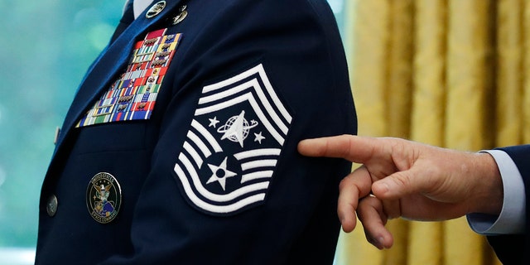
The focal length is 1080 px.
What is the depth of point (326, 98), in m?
1.053
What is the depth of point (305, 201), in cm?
103.2
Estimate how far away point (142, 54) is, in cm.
112.2
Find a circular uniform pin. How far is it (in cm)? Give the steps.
Pixel: (103, 197)
Edges: (103, 172), (103, 223)
Apparent size = 223 − 172 = 51 px
Actual size ≈ 5.0 cm
Depth = focal length × actual size / apparent size = 1080 × 5.0 / 51 = 105.9 cm
